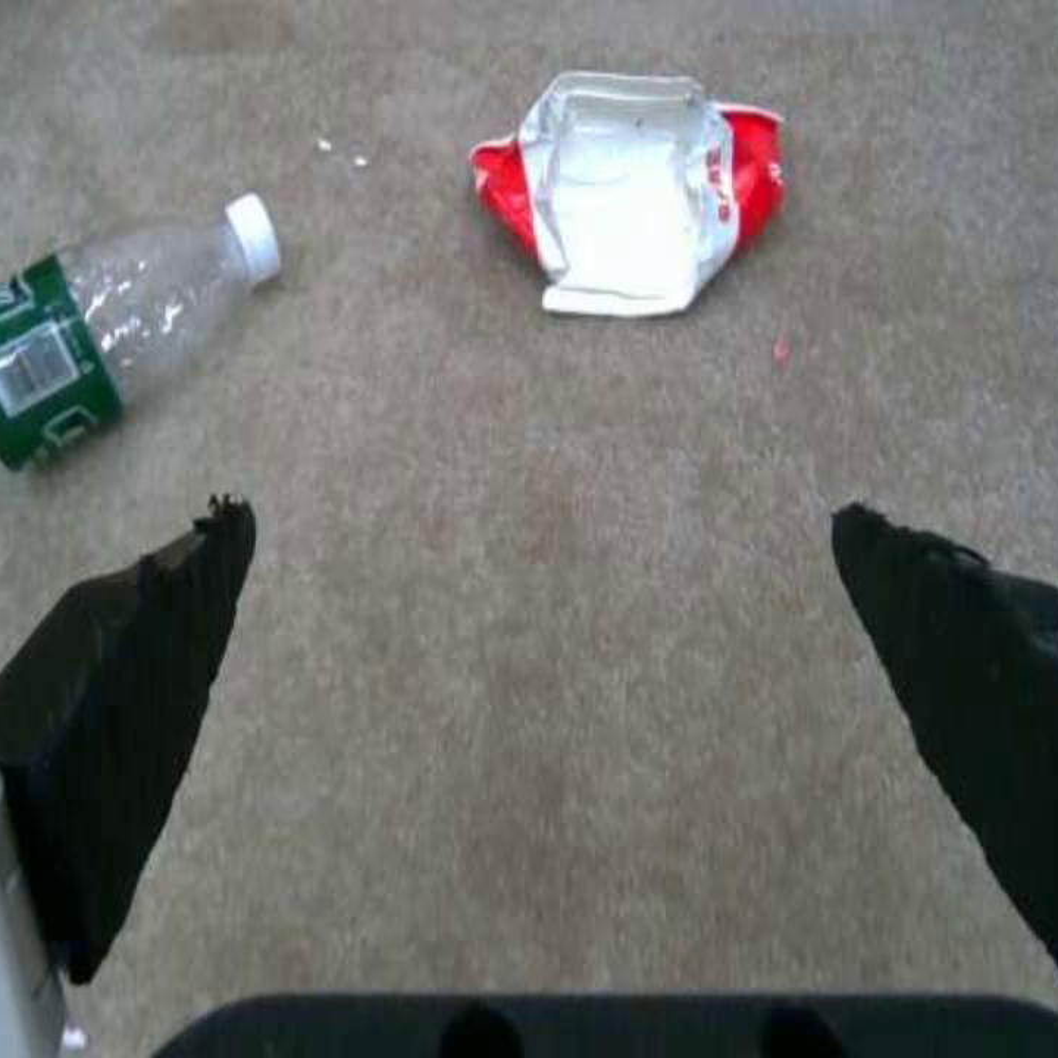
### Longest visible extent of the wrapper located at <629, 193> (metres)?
roughly 0.149 metres

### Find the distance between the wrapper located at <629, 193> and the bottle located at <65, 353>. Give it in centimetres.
roughly 26.6 centimetres

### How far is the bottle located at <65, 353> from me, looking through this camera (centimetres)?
roughly 32.0 centimetres

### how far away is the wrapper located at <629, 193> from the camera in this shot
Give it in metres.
roughly 0.347 metres

